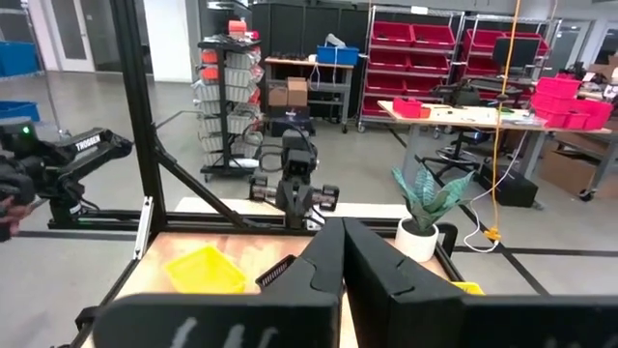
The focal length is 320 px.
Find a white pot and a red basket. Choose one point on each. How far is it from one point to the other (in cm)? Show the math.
White pot: pixel (417, 246), depth ≈ 74.9 cm
Red basket: pixel (435, 38), depth ≈ 405.1 cm
Gap across the image ≈ 239.0 cm
Depth gap = 405.1 − 74.9 = 330.2 cm
Straight-line distance = √(gap across the image² + depth gap²) = √(239.0² + 330.2²) = 407.6 cm
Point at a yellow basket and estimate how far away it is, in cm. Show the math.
Position in the image: (203, 274)
Edges: (165, 269), (238, 269)
Size in the image = 238 − 165 = 73 px
Real size ≈ 14.4 cm
Distance from the camera = focal length × real size ÷ size in the image = 320 × 14.4 ÷ 73 = 63.1 cm
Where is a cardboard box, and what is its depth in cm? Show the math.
Position in the image: (296, 82)
Edges: (297, 77), (297, 105)
Size in the image = 105 − 77 = 28 px
Real size ≈ 34.7 cm
Distance from the camera = focal length × real size ÷ size in the image = 320 × 34.7 ÷ 28 = 396.6 cm
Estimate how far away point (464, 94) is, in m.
2.805
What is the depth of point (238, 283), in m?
0.596
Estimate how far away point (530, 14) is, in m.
4.447
